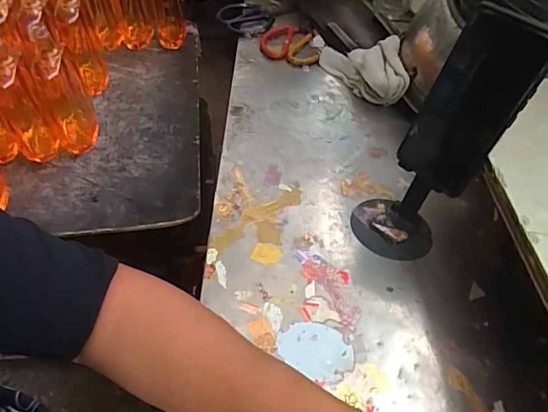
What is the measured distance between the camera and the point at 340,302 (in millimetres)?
434

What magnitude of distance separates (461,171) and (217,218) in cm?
26.0

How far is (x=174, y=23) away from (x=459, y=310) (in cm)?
74.8

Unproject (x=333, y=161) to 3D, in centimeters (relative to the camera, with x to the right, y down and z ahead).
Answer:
(7.9, -6.1, 57.7)

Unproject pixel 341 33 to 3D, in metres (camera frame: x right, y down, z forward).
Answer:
(0.114, -0.294, 0.725)

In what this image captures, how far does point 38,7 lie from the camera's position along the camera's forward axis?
2.165 ft

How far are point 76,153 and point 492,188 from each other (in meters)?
0.578

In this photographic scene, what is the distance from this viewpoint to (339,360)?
40.2 cm

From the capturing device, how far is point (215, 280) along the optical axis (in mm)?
436

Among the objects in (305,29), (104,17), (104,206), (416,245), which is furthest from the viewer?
(104,17)

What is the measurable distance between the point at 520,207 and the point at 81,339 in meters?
0.365

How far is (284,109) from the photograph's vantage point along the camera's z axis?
63.6 centimetres

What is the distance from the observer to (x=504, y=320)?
1.435 feet

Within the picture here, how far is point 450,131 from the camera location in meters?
0.421

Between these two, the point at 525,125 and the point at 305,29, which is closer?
the point at 525,125

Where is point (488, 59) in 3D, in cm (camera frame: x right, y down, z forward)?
(18.3, -12.7, 37.6)

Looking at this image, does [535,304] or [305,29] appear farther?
[305,29]

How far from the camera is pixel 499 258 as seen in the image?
48.4 cm

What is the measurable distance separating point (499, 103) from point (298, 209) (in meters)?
0.232

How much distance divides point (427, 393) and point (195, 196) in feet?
1.260

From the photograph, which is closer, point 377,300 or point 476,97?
point 476,97

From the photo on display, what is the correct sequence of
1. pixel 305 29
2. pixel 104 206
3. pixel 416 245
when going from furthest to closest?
pixel 305 29 > pixel 104 206 > pixel 416 245

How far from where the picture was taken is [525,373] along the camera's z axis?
1.335 feet
